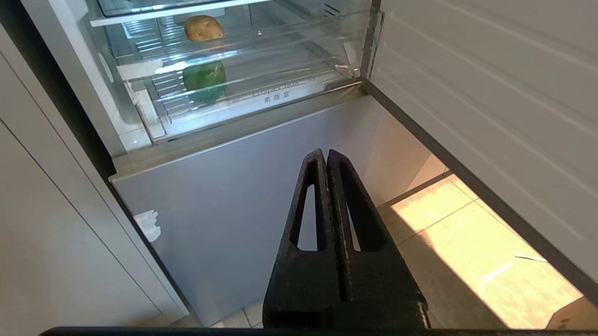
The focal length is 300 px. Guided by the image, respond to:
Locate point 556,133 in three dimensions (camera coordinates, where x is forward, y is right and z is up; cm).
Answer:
(36.2, 31.1, 4.4)

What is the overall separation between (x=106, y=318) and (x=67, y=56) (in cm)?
72.4

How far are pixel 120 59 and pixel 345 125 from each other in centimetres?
47.6

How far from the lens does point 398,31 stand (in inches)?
22.52

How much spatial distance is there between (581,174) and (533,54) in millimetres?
154

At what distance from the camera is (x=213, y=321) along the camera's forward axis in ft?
3.362

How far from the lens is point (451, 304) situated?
3.857ft

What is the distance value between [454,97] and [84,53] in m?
0.577

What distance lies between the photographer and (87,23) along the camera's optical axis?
1.386 ft

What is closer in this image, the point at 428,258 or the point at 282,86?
the point at 282,86

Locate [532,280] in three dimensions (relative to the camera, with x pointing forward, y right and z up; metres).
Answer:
(1.271, 0.990, -0.471)

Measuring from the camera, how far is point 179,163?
0.564 meters

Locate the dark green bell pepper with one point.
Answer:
(204,80)

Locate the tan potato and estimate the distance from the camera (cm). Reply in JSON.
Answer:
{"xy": [204, 28], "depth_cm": 52.5}

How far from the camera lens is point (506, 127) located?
421 millimetres

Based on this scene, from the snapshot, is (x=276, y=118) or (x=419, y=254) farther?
(x=419, y=254)

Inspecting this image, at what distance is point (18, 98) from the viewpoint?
0.449m

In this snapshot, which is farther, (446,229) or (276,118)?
(446,229)

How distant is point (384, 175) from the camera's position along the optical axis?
1.038m
